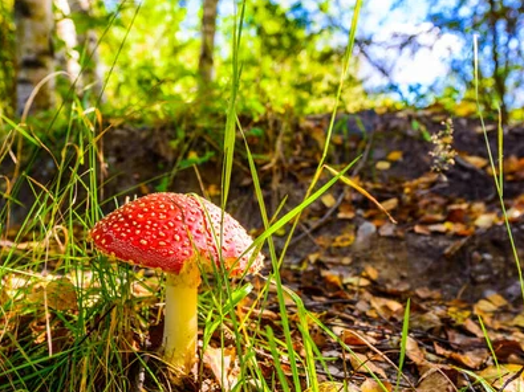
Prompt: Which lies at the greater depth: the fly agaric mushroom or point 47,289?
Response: That would be point 47,289.

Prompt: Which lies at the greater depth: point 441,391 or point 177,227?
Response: That would be point 441,391.

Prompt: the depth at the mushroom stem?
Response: 384 millimetres or so.

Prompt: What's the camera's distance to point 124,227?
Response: That's 351 millimetres.

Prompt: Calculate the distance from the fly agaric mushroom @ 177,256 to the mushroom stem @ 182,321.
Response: It comes to 63 millimetres.

